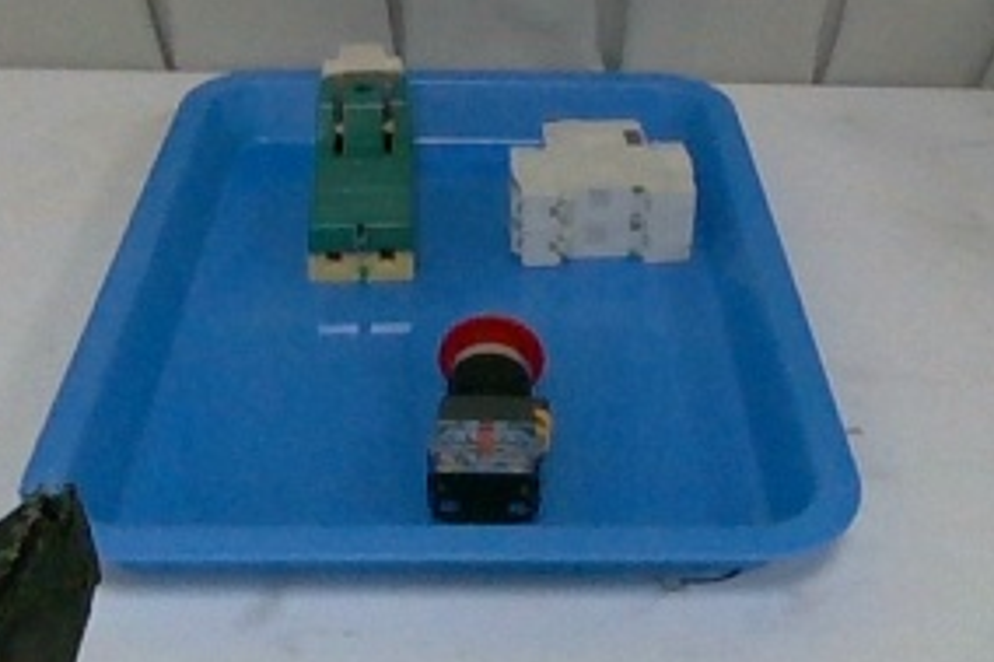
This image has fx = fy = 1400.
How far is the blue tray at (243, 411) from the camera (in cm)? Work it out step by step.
Actual span ~ 26.0 cm
Opposite edges: (91, 318), (808, 325)
Span in the image = sqrt((808 - 91)**2 + (325 - 318)**2) = 717 px
Distance from the camera = focal length * actual span / span in the image = 1400 * 26.0 / 717 = 50.8 cm
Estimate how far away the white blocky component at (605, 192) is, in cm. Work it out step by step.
Actual span ~ 7.7 cm
Opposite edges: (512, 192), (694, 192)
Span in the image = 694 - 512 = 182 px
Distance from the camera = focal length * actual span / span in the image = 1400 * 7.7 / 182 = 59.2 cm
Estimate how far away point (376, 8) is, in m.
0.711
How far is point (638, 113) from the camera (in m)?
0.682
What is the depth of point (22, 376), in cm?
53.0
